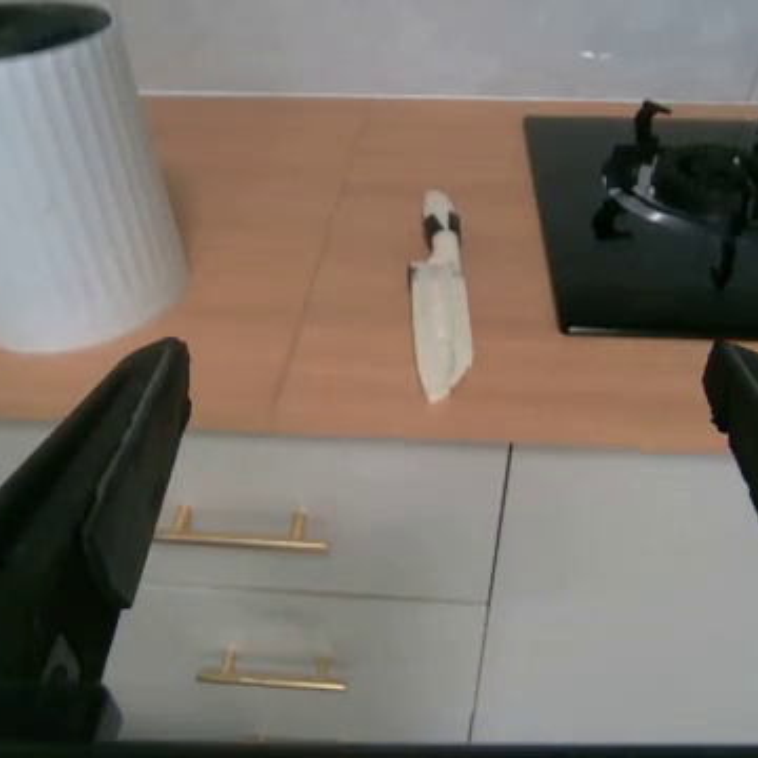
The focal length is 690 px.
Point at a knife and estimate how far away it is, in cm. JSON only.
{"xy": [443, 344], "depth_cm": 45.7}
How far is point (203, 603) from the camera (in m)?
0.613
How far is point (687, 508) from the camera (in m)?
0.468
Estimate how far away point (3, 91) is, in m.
0.362
